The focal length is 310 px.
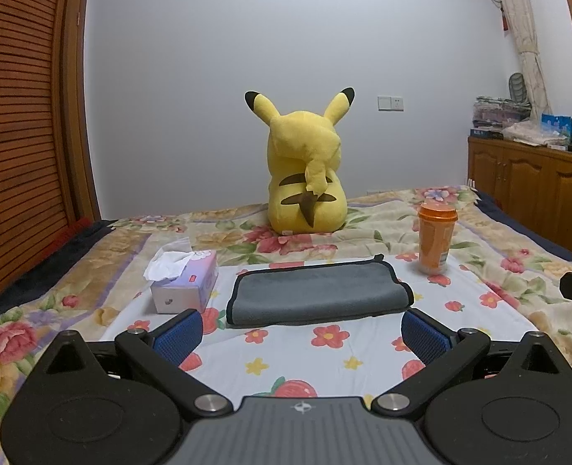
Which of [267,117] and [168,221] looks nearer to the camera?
[267,117]

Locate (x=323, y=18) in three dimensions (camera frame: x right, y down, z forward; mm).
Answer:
(205, -1307, 1543)

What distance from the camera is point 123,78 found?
1.589 m

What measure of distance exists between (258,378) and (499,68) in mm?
2435

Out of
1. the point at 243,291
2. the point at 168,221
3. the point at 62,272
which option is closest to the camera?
the point at 243,291

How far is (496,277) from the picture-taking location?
0.545 metres

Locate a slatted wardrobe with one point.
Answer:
[15,126]

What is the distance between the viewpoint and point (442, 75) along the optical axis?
1.654 metres

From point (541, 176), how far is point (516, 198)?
0.853 feet

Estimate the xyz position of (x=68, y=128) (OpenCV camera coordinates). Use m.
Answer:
(-0.730, -0.348, 0.797)

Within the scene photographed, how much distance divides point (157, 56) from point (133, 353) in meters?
2.007

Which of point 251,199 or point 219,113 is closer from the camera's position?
point 219,113

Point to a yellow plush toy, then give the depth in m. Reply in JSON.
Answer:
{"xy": [305, 177], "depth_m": 0.844}

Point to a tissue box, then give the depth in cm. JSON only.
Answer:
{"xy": [184, 280], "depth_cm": 49.5}

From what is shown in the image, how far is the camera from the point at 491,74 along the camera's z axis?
162.4cm

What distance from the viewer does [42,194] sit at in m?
0.705

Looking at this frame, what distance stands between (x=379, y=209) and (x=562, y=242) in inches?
39.68

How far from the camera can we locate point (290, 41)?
159.1cm

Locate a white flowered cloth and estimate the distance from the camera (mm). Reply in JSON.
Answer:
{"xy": [302, 350], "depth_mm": 400}

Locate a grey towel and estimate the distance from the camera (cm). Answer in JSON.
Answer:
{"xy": [318, 292], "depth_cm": 52.0}

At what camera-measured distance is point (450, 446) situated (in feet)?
0.132

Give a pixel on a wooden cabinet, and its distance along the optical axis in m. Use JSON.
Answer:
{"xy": [549, 184], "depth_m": 1.087}

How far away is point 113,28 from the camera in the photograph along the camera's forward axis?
57.34 inches
